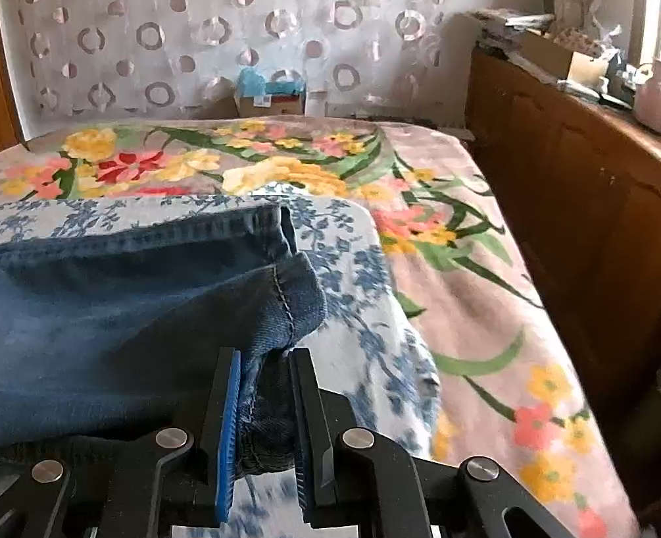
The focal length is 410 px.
Query: What's the camera's distance to the spot at pixel (475,339)?
Result: Somewhere near 61.3 cm.
Query: Give me the range from the camera to the spot at pixel (261,100).
Result: Depth: 164.6 cm.
Query: Q: distance between the spot at pixel (8,199) and the spot at pixel (261,100)?
Result: My estimate is 115.1 cm.
Query: I want to know how far the spot at pixel (8,199) is from the camera.
Result: The spot at pixel (8,199) sits about 76.4 cm away.
Query: which one closer to camera, the spot at pixel (204,130) or the spot at pixel (427,299)?
Result: The spot at pixel (427,299) is the nearer one.
Query: If I'm looking through this camera, how far away is the spot at pixel (100,137)?
Result: The camera is 108.4 cm from the spot at pixel (100,137).
Query: From this vantage point, how far off is the spot at pixel (6,43)?
Result: Estimated at 140.4 cm.
Query: Roughly how far is the spot at pixel (427,299) from the spot at pixel (475,339) in the actual scene?
Result: About 10.8 cm apart.
